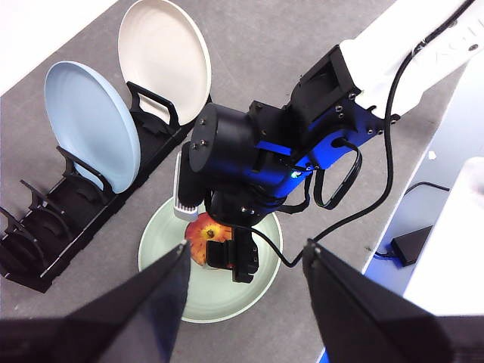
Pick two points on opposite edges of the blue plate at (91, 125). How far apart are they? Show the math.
Actual span ≈ 18.6 cm
Edges: (45, 81), (140, 161)
Apparent span = sqrt((140 - 45)^2 + (161 - 81)^2) = 124 px
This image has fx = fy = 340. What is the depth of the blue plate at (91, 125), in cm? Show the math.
Depth = focal length * actual span / apparent span = 340 * 18.6 / 124 = 51.0 cm
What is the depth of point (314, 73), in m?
0.26
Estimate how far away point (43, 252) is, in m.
0.50
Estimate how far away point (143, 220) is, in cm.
53.4
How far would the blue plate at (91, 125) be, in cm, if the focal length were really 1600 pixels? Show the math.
Depth = focal length * actual span / apparent span = 1600 * 18.6 / 124 = 240.0 cm
